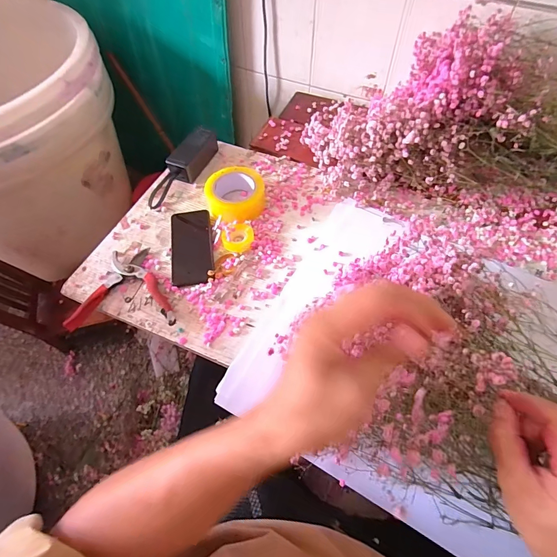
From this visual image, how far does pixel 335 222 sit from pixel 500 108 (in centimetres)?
37.2

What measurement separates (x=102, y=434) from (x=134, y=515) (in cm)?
97.3

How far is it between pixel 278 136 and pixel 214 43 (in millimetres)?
374

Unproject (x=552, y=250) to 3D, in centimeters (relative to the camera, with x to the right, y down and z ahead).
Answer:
(50.6, -5.1, 64.2)

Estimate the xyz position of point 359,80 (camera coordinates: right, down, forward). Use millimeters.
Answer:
(209, -510, 895)

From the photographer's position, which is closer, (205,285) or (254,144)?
(205,285)

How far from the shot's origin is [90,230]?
112.9 cm

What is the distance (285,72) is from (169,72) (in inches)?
16.75

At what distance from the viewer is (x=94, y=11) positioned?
1.115 metres

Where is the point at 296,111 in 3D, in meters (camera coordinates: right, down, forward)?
(0.046, -0.434, 0.901)

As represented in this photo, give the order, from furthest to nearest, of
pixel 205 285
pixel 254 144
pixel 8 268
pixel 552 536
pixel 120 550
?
pixel 8 268, pixel 254 144, pixel 205 285, pixel 120 550, pixel 552 536

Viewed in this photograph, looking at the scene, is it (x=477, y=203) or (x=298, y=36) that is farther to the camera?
(x=298, y=36)

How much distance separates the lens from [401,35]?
786 mm

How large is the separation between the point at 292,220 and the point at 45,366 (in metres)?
1.053

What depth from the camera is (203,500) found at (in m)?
0.246

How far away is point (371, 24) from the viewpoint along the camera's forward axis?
31.51 inches

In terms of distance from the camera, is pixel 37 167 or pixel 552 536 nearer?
pixel 552 536

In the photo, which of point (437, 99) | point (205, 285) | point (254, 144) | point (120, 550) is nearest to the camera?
point (120, 550)

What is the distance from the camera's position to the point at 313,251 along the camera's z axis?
0.647m

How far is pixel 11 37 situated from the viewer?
4.090ft

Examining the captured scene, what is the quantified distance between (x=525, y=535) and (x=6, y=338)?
60.50 inches

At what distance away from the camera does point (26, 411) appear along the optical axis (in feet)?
3.696

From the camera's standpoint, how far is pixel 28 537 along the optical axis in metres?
0.252
